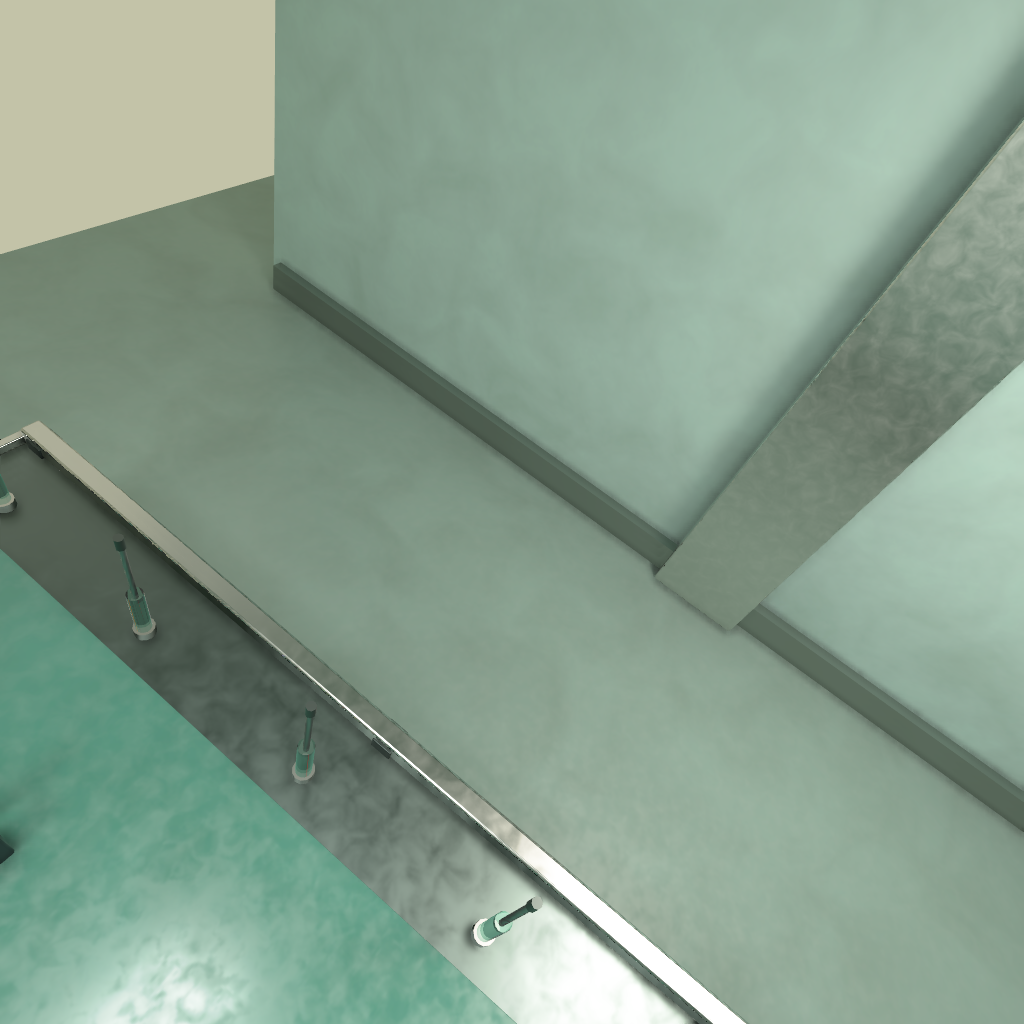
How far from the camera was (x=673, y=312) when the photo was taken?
7.930ft

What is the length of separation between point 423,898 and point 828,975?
1.715 m

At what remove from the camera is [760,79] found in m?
1.890

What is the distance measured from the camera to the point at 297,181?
3093mm

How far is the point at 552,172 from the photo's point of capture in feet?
7.817

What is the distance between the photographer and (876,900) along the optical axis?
240.6 centimetres

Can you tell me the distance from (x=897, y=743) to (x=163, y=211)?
176.54 inches

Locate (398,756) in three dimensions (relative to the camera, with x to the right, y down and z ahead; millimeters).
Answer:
(-233, 501, 1381)

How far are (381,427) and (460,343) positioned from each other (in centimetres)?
53.5

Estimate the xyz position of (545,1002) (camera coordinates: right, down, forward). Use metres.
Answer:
(0.061, 0.892, 1.224)

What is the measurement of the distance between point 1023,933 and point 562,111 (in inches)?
132.63

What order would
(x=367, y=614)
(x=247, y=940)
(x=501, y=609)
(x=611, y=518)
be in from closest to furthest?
1. (x=247, y=940)
2. (x=367, y=614)
3. (x=501, y=609)
4. (x=611, y=518)

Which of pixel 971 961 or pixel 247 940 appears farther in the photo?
pixel 971 961

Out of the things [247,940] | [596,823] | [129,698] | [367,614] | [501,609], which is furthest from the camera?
[501,609]

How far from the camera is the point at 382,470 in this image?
299.3cm

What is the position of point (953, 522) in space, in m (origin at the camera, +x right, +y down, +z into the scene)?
(1.487, 0.035, 2.269)

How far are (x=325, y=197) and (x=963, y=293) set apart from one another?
254.5 cm

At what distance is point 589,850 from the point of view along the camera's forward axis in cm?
224.0

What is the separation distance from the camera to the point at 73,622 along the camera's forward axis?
1.401m

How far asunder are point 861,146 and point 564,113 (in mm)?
938

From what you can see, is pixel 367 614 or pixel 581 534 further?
pixel 581 534

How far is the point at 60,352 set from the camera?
9.523 ft

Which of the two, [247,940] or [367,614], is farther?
[367,614]
